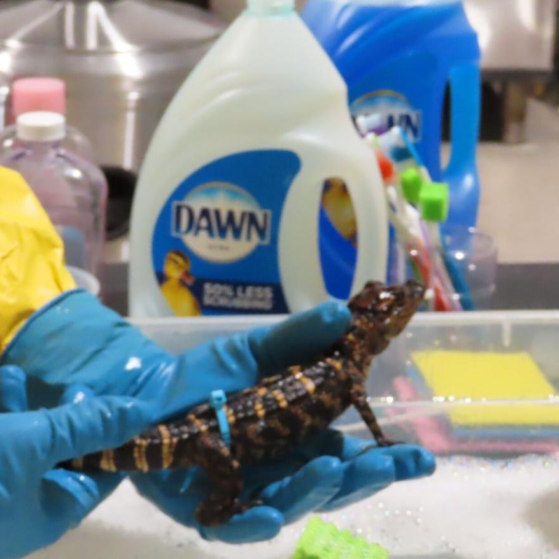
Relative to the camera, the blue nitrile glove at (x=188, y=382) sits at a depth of 79.2 centimetres.
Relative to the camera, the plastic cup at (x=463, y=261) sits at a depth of 100.8 centimetres.
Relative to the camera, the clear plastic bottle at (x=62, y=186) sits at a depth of 101.8 centimetres.
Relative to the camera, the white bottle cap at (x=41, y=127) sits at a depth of 94.0 centimetres.
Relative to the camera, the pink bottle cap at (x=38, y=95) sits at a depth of 98.1 centimetres.
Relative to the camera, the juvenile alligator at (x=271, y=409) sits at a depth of 77.7 centimetres.
